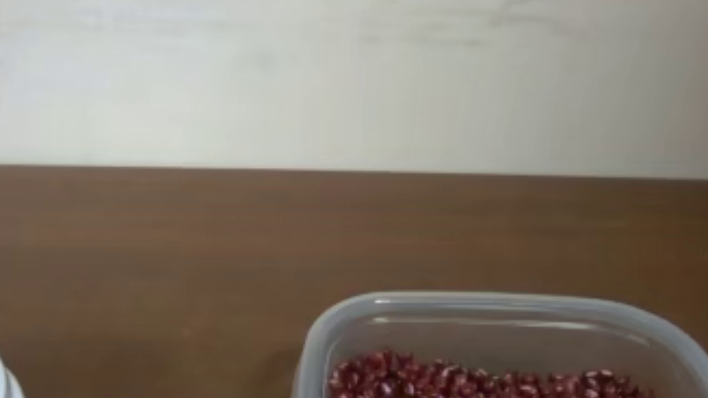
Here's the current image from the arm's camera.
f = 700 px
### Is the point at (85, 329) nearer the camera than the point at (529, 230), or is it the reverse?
The point at (85, 329)

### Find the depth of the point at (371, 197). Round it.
Around 23 in

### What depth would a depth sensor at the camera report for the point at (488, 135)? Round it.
Around 24 in

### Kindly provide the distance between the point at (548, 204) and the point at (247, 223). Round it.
Around 10 in

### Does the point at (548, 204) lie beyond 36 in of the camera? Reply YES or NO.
NO

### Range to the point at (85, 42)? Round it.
Around 23 in

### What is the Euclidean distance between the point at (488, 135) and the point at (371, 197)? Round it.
Around 5 in

